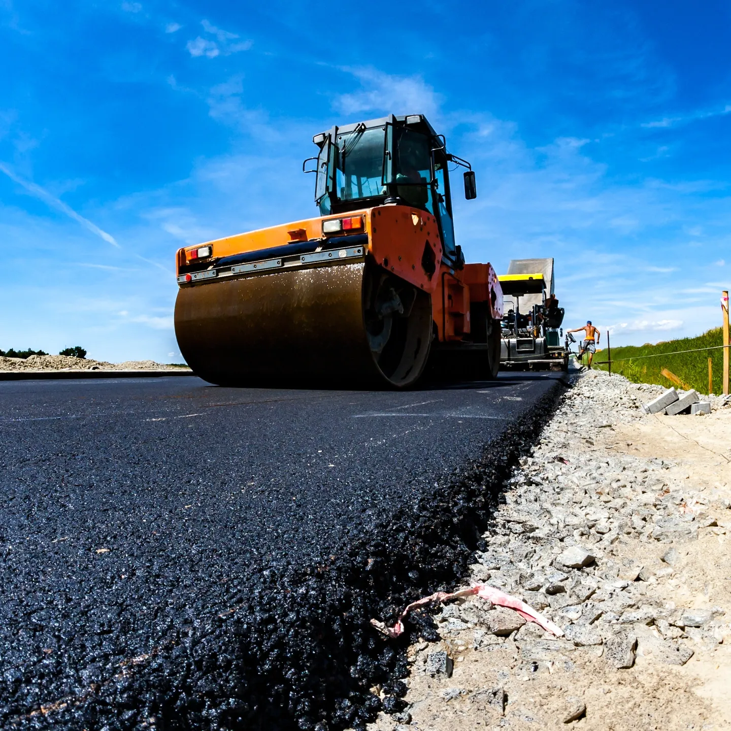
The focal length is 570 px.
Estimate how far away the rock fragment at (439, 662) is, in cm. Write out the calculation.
Edges: (425, 663), (453, 663)
Real size ≈ 5.9 cm
Apparent size = 453 - 425 = 28 px
Depth = focal length * real size / apparent size = 570 * 5.9 / 28 = 120.1 cm
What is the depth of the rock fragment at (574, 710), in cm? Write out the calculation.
Edges: (569, 698), (569, 722)
Real size ≈ 4.6 cm
Apparent size = 722 - 698 = 24 px
Depth = focal length * real size / apparent size = 570 * 4.6 / 24 = 109.2 cm
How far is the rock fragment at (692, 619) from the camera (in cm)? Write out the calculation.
Edges: (679, 618), (712, 618)
Real size ≈ 7.9 cm
Apparent size = 712 - 679 = 33 px
Depth = focal length * real size / apparent size = 570 * 7.9 / 33 = 136.5 cm
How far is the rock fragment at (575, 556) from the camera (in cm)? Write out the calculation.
Edges: (558, 555), (594, 560)
Real size ≈ 10.7 cm
Apparent size = sqrt((594 - 558)^2 + (560 - 555)^2) = 36 px
Depth = focal length * real size / apparent size = 570 * 10.7 / 36 = 169.4 cm
